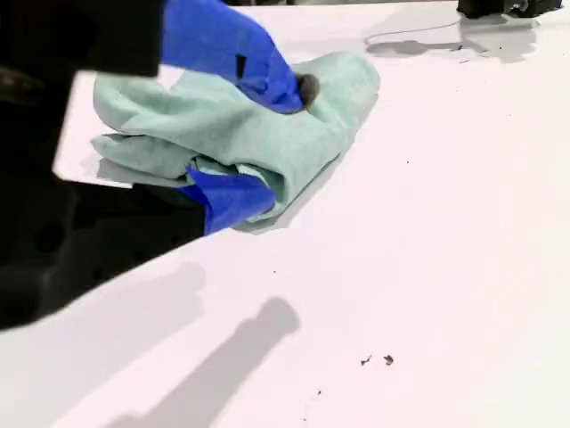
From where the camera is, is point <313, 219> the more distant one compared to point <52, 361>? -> yes
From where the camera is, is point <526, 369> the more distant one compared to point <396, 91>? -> no
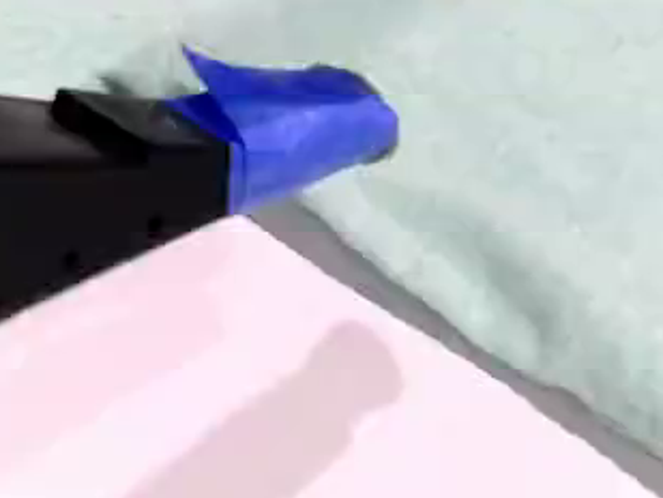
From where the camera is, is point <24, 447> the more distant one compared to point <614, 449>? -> yes
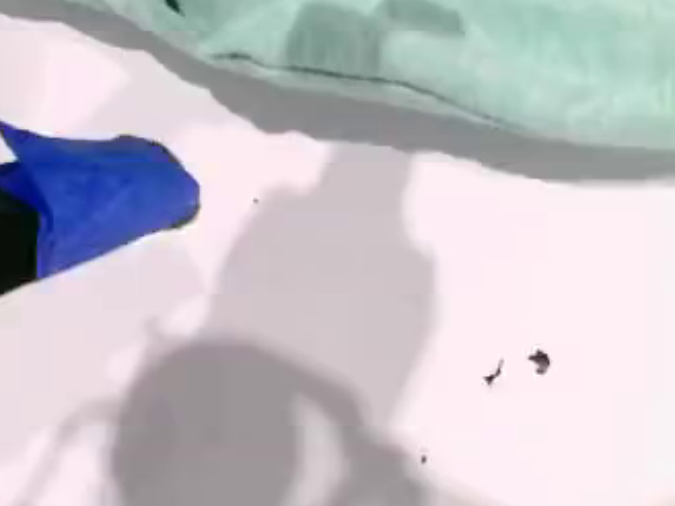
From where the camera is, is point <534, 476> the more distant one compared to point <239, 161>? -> no
